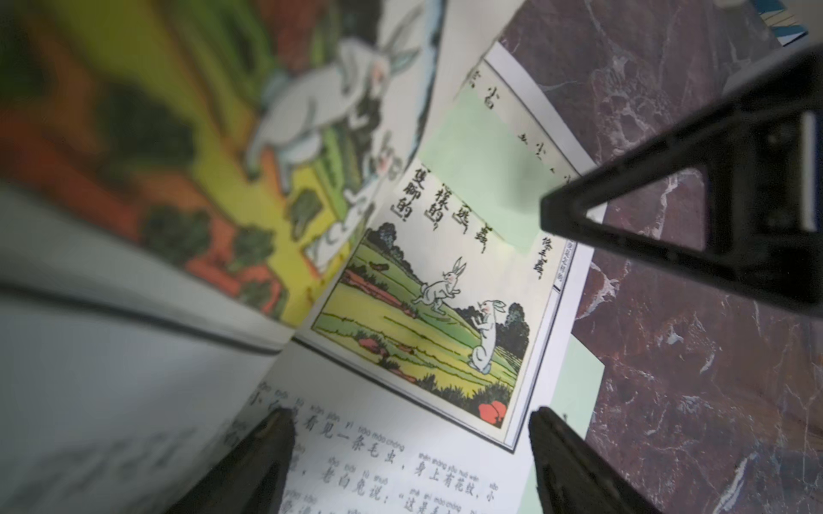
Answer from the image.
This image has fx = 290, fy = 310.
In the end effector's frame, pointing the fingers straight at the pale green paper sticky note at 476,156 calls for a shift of 3.3 cm to the right and 6.4 cm up.
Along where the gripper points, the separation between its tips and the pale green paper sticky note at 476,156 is 9.1 cm.
